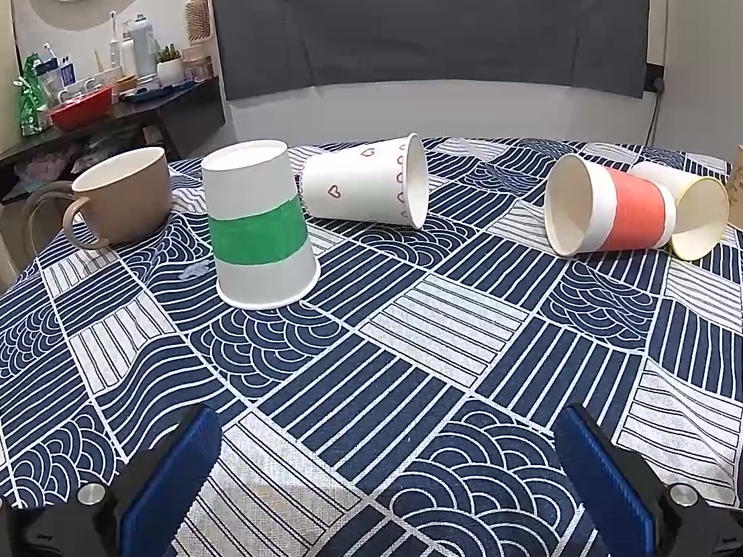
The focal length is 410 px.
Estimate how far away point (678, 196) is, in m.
0.255
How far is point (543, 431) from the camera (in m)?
0.174
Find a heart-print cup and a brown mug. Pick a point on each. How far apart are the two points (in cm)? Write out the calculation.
Heart-print cup: pixel (367, 180), depth ≈ 29.1 cm
Brown mug: pixel (122, 196), depth ≈ 29.4 cm
Offset across the image ≈ 21.1 cm
Depth offset = 29.4 − 29.1 = 0.3 cm
Straight-line distance = √(offset across the image² + depth offset²) = √(21.1² + 0.3²) = 21.1 cm
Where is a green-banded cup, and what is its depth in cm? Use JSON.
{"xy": [261, 224], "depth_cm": 22.6}
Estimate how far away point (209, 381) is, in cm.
20.3
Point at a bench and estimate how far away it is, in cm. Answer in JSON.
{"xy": [454, 365], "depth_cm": 21.1}
